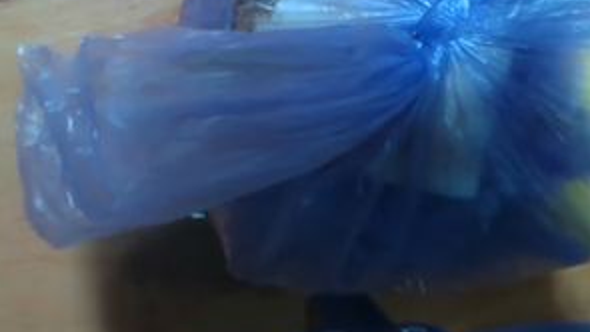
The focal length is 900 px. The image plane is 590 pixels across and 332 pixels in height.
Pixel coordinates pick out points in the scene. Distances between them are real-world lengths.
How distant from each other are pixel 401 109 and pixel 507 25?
4.7 cm

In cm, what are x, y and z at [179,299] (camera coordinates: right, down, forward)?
(-5.6, 6.4, 43.9)

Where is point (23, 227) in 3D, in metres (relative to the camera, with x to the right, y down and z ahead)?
(-0.128, 0.029, 0.418)

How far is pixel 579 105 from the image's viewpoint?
0.329 m

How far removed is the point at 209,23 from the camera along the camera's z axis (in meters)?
0.340

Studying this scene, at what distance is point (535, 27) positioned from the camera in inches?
12.28

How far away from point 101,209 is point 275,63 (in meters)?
0.073

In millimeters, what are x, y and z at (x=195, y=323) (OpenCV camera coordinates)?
(-49, 76, 442)

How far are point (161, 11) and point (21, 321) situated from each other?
163mm

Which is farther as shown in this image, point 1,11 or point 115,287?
point 115,287

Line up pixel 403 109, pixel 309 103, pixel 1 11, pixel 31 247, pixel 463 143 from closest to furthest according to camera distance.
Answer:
pixel 309 103
pixel 403 109
pixel 463 143
pixel 1 11
pixel 31 247

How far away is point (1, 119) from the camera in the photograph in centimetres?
40.3

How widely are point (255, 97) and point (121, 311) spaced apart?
226mm

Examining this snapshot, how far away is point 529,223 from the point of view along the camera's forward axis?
35.2cm

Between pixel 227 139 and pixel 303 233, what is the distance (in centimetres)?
11.5

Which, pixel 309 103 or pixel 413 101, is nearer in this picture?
pixel 309 103

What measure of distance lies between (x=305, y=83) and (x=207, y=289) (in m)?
0.208

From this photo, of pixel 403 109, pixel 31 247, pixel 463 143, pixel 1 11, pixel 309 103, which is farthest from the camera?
pixel 31 247

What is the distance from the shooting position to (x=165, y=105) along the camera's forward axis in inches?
8.59

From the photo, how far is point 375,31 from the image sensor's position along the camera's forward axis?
0.294 metres

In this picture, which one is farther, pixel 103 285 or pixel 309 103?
pixel 103 285

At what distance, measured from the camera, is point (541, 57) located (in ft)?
1.046

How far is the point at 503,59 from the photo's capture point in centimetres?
31.7
